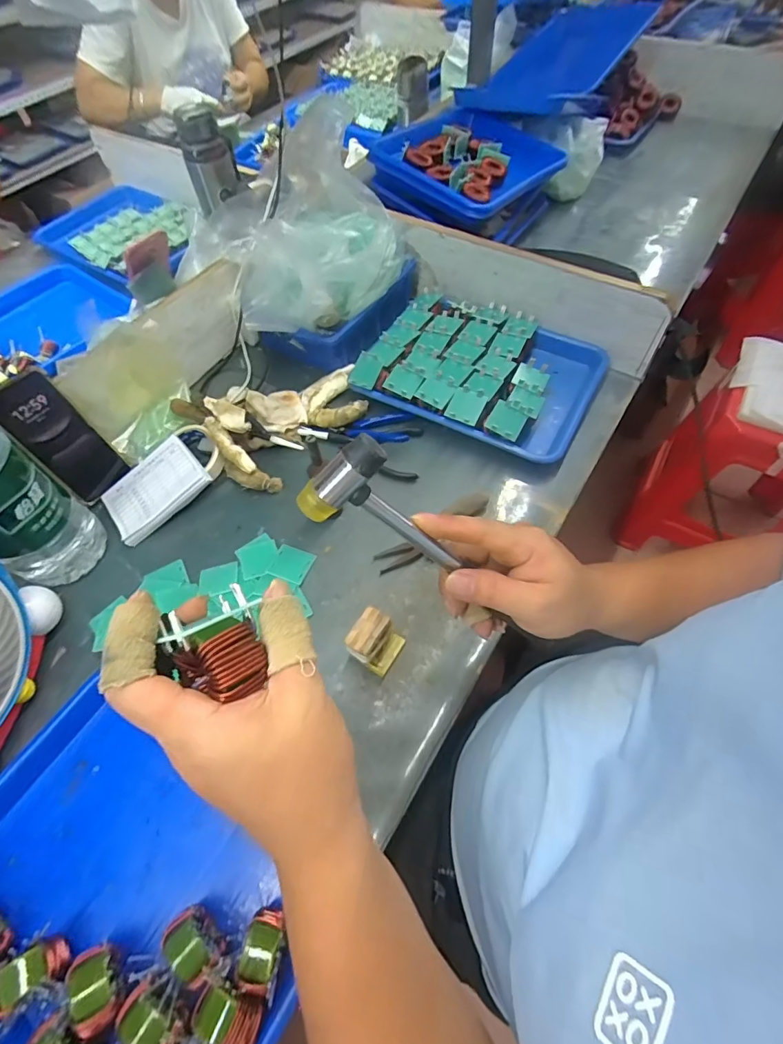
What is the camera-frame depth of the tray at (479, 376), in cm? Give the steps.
Edge pixels: (380, 334), (584, 415)
True span across the view ≈ 32.8 cm
Span in the image = √((584 - 380)² + (415 - 334)²) = 219 px
Focal length ≈ 460 px
Depth = focal length × true span / span in the image = 460 × 32.8 / 219 = 68.9 cm
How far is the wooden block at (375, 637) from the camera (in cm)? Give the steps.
Edge pixels: (353, 625), (397, 657)
True span across the view ≈ 5.8 cm
Span in the image = √((397 - 353)² + (657 - 625)²) = 54 px
Depth = focal length × true span / span in the image = 460 × 5.8 / 54 = 49.4 cm
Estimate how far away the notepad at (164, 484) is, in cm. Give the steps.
Edge pixels: (114, 525), (195, 456)
True span across the view ≈ 14.1 cm
Span in the image = √((195 - 114)² + (525 - 456)²) = 106 px
Depth = focal length × true span / span in the image = 460 × 14.1 / 106 = 61.2 cm
